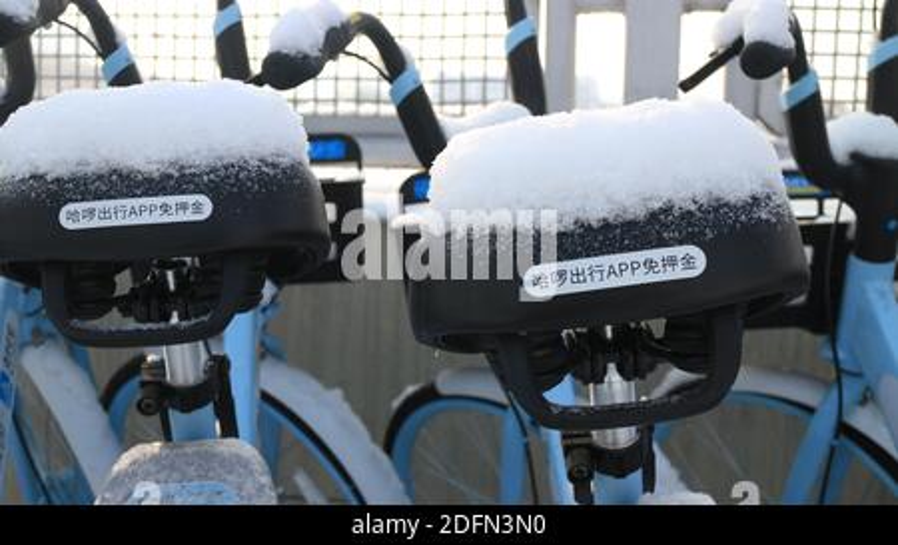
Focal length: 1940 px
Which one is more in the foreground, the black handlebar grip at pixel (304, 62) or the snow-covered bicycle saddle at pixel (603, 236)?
snow-covered bicycle saddle
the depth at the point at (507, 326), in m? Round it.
1.07
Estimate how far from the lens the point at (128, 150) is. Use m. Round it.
1.15
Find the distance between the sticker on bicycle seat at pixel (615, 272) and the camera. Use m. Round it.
1.06
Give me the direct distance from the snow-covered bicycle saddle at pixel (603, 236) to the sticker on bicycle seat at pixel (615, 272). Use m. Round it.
0.02
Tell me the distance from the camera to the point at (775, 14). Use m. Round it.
1.46
